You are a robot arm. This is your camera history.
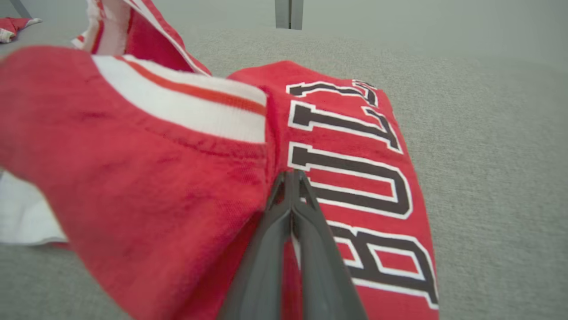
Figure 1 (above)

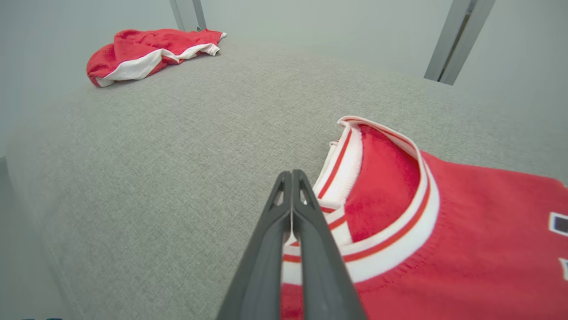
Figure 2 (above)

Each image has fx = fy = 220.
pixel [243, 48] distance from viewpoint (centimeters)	44
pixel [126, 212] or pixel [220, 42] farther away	pixel [220, 42]
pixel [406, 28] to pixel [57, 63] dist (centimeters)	108
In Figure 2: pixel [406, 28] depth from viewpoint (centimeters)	55
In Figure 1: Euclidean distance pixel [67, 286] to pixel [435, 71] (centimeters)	35
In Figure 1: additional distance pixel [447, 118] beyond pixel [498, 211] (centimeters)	5
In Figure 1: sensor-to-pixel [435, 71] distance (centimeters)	24
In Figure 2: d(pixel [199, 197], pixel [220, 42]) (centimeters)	43
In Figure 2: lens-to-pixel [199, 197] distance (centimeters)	19
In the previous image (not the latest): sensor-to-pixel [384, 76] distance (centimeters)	23
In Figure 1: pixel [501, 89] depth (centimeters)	22
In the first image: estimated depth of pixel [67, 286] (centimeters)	11
